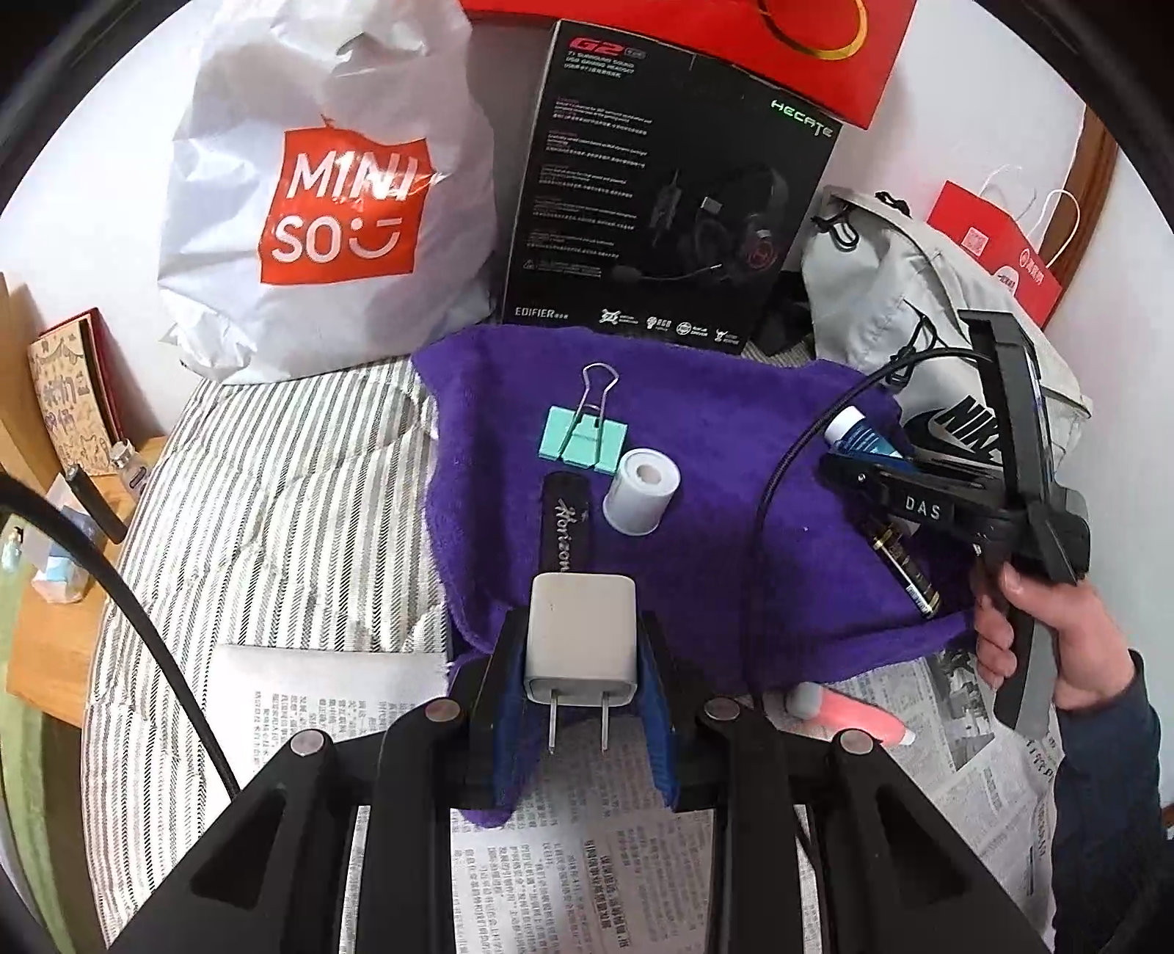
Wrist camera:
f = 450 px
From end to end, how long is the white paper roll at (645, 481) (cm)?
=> It's about 4.3 centimeters long.
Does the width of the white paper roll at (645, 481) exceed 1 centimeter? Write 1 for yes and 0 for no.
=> 1
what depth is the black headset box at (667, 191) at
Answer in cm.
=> Approximately 24.3 centimeters.
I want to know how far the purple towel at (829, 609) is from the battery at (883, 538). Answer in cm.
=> Close to 7.6 centimeters.
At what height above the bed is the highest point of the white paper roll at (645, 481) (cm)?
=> Its top is 3.5 centimeters up.
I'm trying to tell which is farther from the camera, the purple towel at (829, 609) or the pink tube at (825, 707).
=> The purple towel lies farther out.
